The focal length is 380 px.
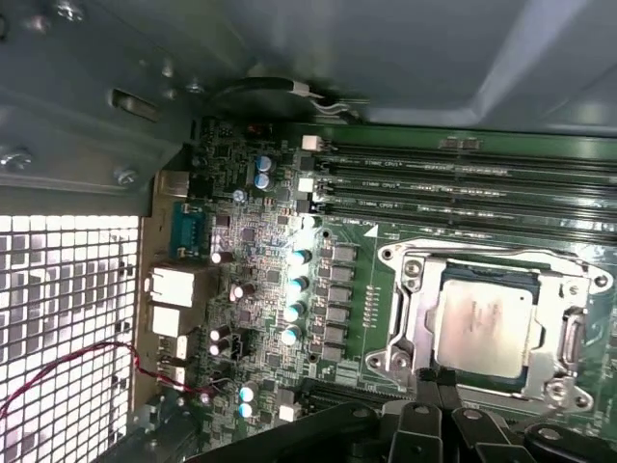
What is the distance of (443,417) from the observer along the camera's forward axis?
0.106 m

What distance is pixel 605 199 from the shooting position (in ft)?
0.539

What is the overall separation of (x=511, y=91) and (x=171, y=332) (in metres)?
0.180

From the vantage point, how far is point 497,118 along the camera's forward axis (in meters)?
0.159

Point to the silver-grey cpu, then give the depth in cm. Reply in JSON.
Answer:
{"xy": [479, 323], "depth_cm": 17.5}

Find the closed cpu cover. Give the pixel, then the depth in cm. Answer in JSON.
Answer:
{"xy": [569, 333], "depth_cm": 16.7}

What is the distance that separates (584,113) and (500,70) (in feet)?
0.162

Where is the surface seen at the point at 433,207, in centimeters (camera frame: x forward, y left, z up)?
(18.4, -6.1, 1.5)

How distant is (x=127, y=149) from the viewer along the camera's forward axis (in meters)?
0.139

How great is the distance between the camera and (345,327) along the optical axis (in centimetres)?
19.5

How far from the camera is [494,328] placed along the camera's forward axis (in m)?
0.173

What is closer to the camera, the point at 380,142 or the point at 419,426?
the point at 419,426

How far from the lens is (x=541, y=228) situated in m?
0.171

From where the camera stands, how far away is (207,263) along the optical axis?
0.682 ft

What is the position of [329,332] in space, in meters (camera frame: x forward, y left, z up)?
(0.194, -0.012, -0.047)

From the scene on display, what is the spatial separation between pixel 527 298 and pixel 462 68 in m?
0.104

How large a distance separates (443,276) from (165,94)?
0.144 meters

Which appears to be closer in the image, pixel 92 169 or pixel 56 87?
pixel 56 87

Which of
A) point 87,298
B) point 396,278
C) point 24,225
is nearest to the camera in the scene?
point 24,225
